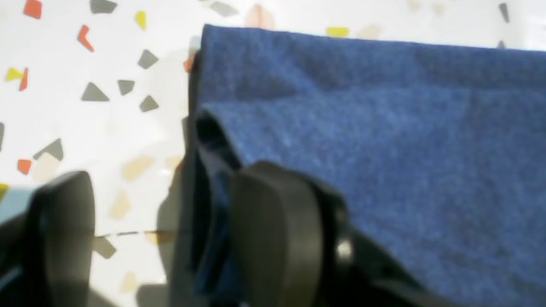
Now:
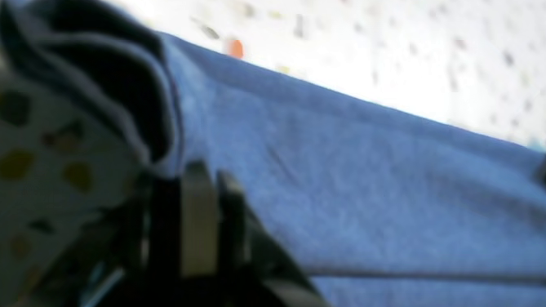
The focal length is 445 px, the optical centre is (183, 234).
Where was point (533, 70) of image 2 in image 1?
out of view
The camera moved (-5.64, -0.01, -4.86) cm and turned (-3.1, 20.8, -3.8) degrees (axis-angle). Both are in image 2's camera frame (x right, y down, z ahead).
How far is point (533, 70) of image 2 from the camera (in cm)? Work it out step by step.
Same point in image 1: out of view, so can't triangulate
Depth by eye ~ 33.7 cm
